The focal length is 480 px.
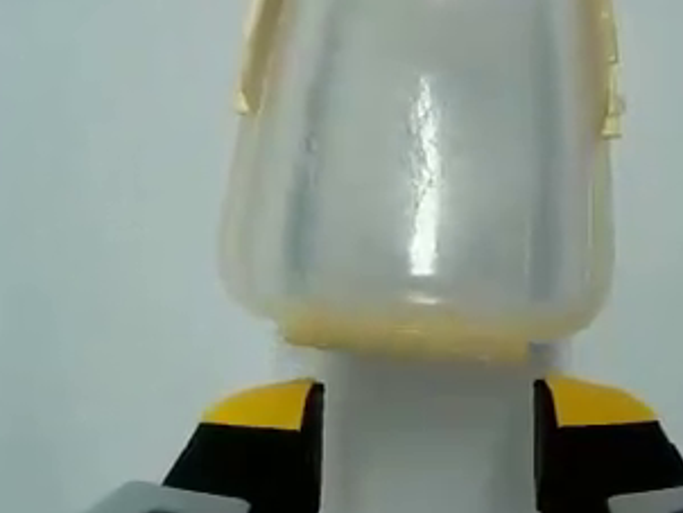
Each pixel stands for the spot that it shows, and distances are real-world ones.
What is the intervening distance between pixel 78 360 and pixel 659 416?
27.8 centimetres

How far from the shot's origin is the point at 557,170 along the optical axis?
17.3 cm

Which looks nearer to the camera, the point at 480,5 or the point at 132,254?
the point at 480,5

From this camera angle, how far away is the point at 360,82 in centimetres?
19.2

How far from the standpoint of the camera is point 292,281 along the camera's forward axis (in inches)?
7.41

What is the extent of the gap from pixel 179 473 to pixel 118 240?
0.561ft

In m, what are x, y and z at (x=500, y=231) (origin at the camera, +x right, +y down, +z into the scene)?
(0.060, -0.009, 0.174)

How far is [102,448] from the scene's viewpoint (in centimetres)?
21.5

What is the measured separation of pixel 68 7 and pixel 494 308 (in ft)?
1.045

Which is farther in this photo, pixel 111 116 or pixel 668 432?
pixel 111 116

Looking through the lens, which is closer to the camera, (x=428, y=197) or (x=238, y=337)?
(x=428, y=197)

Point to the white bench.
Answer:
(35, 177)

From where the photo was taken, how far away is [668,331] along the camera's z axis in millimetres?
172

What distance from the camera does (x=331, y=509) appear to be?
19.1cm

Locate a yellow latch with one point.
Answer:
(265, 19)

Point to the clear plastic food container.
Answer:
[419, 109]

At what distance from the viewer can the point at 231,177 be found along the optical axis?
213 mm

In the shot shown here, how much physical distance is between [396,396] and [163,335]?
4.28 inches

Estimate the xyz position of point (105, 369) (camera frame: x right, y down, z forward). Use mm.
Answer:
(-121, 61, 219)

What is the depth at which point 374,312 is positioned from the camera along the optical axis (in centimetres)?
18.0
